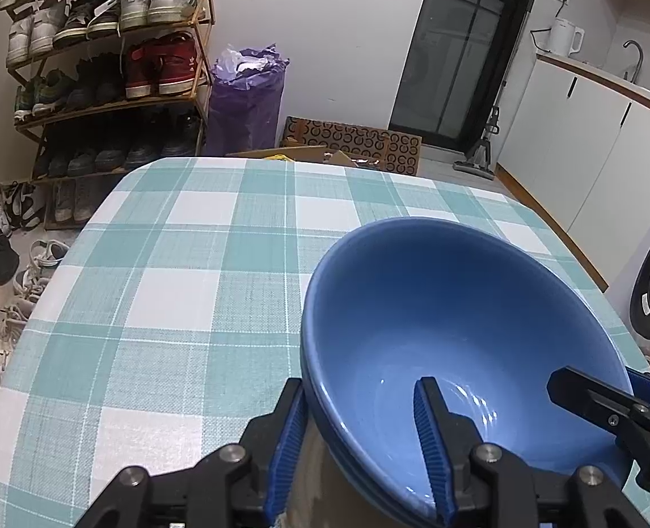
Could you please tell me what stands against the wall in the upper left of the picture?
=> It is a rack holding several rows of shoes.
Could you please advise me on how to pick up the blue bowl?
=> Grip it gently but firmly by the rim and keep it level as you lift it.
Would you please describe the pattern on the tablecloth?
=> The tablecloth has a checked pattern in teal and white.
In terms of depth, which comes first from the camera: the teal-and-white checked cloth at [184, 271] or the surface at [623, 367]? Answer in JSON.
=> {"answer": "surface at [623, 367]"}
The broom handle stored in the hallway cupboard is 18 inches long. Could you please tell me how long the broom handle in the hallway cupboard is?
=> The broom handle is 18 inches long.
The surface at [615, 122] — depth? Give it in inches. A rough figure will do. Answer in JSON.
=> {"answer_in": 40}
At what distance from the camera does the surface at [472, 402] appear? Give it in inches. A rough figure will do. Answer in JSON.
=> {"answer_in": 7}
